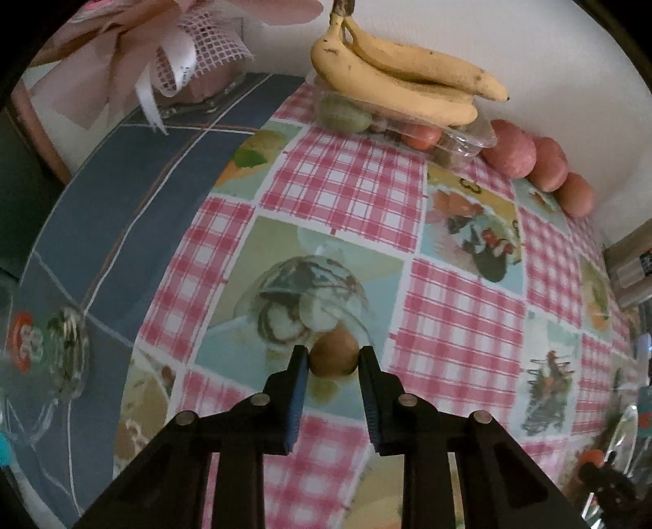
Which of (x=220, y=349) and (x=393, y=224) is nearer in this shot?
(x=220, y=349)

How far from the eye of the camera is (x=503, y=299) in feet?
0.581

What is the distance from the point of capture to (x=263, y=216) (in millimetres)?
177

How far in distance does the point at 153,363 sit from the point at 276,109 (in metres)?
0.279

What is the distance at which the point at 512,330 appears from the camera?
0.169 metres

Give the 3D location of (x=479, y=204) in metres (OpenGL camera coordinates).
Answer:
(0.149, 0.082, -0.208)

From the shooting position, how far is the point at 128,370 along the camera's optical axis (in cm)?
12.9

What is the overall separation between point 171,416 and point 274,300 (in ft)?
0.356

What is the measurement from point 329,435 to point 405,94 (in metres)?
0.266

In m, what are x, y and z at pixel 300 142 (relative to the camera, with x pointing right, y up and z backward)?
(-0.028, 0.137, -0.208)

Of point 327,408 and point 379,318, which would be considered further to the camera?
point 379,318

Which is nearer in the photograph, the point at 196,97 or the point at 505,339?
the point at 505,339

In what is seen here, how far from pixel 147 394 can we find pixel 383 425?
15.8cm

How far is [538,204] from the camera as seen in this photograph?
23.1 cm

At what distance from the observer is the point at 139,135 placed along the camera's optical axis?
0.205m

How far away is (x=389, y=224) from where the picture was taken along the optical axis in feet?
0.606

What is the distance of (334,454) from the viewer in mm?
131

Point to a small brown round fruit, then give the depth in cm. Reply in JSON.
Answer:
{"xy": [334, 353], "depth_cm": 11.0}

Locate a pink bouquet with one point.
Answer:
[135, 53]
